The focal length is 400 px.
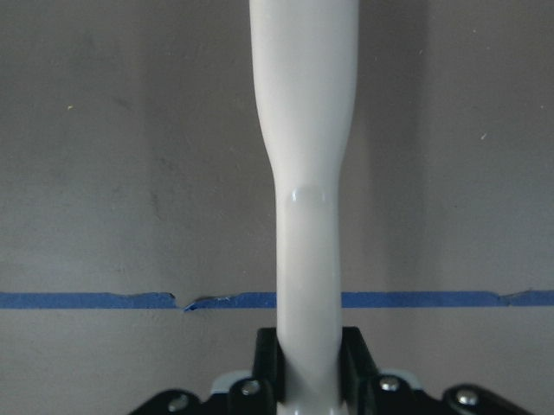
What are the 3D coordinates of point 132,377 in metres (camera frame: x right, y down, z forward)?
(-0.088, 0.102, 0.243)

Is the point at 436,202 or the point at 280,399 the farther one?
the point at 436,202

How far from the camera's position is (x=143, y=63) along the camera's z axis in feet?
0.702

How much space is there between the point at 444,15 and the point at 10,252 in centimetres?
27.3

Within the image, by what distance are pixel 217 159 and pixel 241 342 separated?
10.9cm

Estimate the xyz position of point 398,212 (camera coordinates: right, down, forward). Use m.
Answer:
(0.068, 0.002, 0.226)

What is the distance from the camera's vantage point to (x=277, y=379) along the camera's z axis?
13.4 centimetres

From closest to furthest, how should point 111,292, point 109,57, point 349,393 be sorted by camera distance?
1. point 349,393
2. point 109,57
3. point 111,292

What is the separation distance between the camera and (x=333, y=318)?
0.493 ft

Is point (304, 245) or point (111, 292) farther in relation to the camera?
point (111, 292)

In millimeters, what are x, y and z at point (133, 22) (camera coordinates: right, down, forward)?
(-76, -98, 211)

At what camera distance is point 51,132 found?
0.220 m

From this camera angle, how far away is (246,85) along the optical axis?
21.6 centimetres

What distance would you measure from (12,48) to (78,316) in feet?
0.500

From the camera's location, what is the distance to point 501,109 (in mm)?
217

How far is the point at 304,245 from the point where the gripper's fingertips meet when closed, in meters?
0.045

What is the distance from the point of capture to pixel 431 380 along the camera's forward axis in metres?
0.243

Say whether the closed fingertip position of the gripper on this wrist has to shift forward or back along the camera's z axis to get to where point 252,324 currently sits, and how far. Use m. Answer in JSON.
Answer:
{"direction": "forward", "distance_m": 0.077}

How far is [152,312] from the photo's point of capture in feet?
0.775

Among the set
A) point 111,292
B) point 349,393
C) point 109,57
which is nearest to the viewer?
point 349,393

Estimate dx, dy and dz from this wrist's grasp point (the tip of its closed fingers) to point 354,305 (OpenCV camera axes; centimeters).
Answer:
(3.2, -0.1, 7.5)

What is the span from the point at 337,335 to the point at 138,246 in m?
0.132

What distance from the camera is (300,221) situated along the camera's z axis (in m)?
0.152

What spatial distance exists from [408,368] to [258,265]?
0.361 ft

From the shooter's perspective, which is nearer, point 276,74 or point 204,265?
point 276,74

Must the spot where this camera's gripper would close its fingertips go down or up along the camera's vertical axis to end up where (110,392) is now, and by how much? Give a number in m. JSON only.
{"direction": "down", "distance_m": 0.054}

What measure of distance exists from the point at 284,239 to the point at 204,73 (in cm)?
11.1
